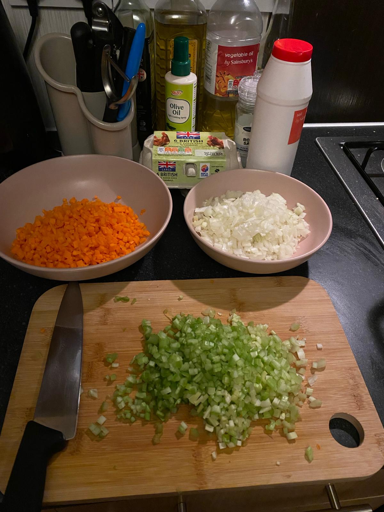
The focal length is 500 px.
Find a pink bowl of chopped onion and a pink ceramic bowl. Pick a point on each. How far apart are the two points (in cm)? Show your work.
Pink bowl of chopped onion: pixel (257, 220), depth: about 61.4 cm
Pink ceramic bowl: pixel (267, 187), depth: about 68.6 cm
Gap in the image plane: about 5.5 cm
Depth gap = 68.6 - 61.4 = 7.2 cm
Distance = sqrt(gap in the image plane^2 + depth gap^2) = sqrt(5.5^2 + 7.2^2) = 9.1 cm
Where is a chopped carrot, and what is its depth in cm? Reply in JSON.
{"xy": [79, 235], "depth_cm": 60.4}
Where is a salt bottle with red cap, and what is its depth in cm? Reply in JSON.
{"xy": [281, 106], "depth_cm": 61.3}
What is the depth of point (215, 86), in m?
0.711
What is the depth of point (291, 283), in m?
0.610
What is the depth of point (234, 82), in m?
0.705
